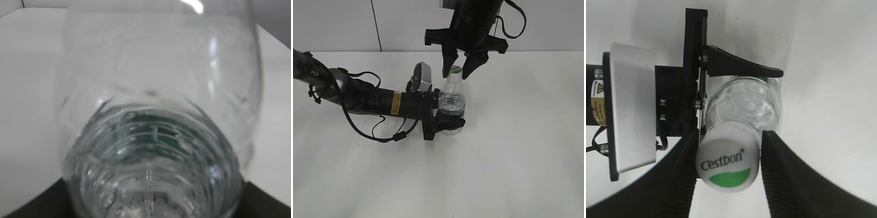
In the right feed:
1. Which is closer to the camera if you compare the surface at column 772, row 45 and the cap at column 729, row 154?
cap at column 729, row 154
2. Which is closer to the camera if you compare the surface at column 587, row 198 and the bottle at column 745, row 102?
bottle at column 745, row 102
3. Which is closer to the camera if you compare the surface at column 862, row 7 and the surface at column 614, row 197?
surface at column 614, row 197
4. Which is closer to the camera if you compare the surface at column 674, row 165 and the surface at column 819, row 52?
surface at column 674, row 165
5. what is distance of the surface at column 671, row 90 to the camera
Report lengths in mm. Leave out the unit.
170
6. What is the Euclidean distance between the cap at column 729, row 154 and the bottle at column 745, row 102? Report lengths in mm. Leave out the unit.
57
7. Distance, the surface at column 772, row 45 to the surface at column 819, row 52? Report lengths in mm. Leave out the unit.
52
